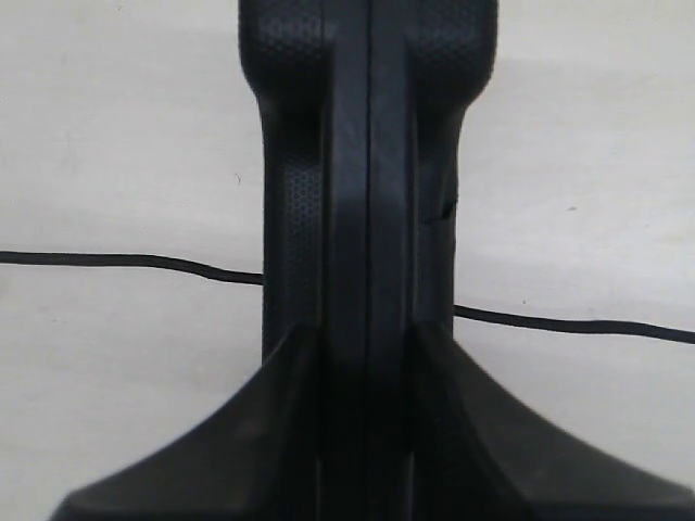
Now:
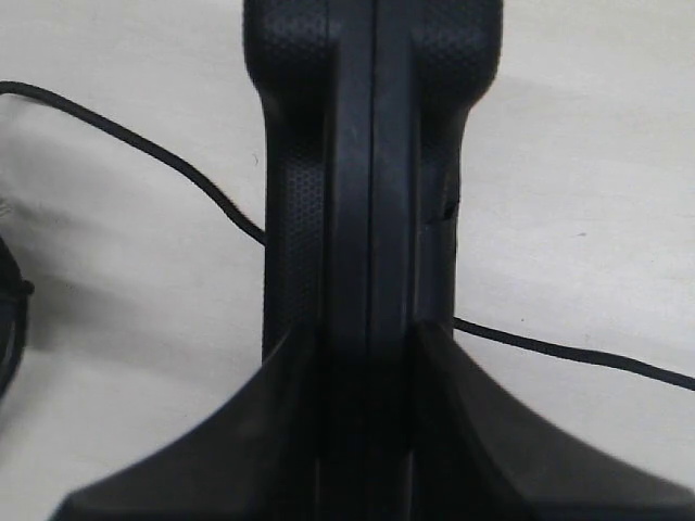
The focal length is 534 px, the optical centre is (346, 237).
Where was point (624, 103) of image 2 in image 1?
[598, 72]
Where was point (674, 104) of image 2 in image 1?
[648, 66]
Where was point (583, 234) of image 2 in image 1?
[573, 208]
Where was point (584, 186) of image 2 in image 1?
[568, 160]
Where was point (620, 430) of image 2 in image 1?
[636, 398]
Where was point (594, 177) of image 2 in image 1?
[577, 150]
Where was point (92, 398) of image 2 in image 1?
[112, 433]
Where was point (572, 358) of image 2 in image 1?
[579, 331]
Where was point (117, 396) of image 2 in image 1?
[136, 428]
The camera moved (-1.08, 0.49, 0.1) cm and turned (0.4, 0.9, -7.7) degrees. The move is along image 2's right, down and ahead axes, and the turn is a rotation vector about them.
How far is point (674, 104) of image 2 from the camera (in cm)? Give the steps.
In image 1: (648, 66)
Lens distortion: small
Without the rotation = (648, 66) rotated by (-0.4, -0.9, 7.7) degrees = (656, 113)
Disparity in x = 656 − 674 = -18 px
Pixels from centre = 656 − 346 = 310 px
Depth = (focal length × move right − pixels from centre × move ahead) / disparity = (534 × (-1.08) − 310 × 0.1) / (-18) = (-576.72 − 31) / (-18) = -607.72 / (-18) = 33.8 cm
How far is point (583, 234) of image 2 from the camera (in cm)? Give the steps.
In image 1: (573, 208)
Lens distortion: small
Without the rotation = (573, 208) rotated by (-0.4, -0.9, 7.7) degrees = (565, 242)
Disparity in x = 565 − 583 = -18 px
Pixels from centre = 565 − 346 = 219 px
Depth = (focal length × move right − pixels from centre × move ahead) / disparity = (534 × (-1.08) − 219 × 0.1) / (-18) = (-576.72 − 21.9) / (-18) = -598.62 / (-18) = 33.3 cm
